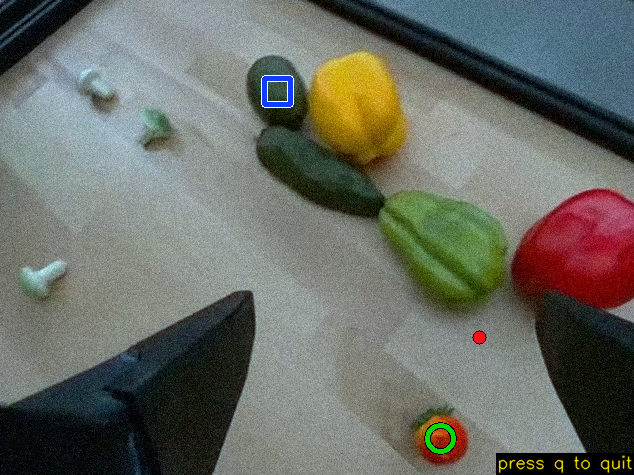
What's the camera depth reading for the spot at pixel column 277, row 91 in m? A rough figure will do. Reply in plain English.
In this image, the depth of the spot at pixel column 277, row 91 is roughly 0.39 meters.
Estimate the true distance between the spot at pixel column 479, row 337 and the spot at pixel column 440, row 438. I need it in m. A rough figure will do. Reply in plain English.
The Euclidean distance from the spot at pixel column 479, row 337 to the spot at pixel column 440, row 438 measures 0.08 meters.
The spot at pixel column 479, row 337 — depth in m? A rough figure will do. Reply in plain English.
Looking through the camera, the spot at pixel column 479, row 337 is about 0.32 meters away.
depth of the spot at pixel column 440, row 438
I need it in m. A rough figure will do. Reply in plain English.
The distance between the camera and the spot at pixel column 440, row 438 comes out to 0.27 meters.
